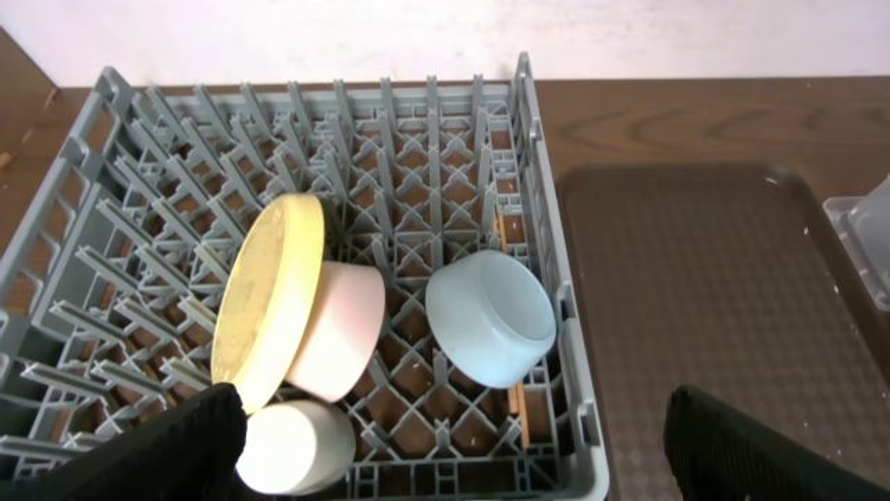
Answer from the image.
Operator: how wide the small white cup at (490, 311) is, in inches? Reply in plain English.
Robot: The small white cup at (490, 311) measures 4.2 in across.
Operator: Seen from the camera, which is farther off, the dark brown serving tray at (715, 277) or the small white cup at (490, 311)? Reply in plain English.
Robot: Out of the dark brown serving tray at (715, 277) and the small white cup at (490, 311), the one further from the camera is the dark brown serving tray.
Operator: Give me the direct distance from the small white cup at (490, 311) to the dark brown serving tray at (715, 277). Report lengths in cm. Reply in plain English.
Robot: From the small white cup at (490, 311) to the dark brown serving tray at (715, 277) it is 29.1 cm.
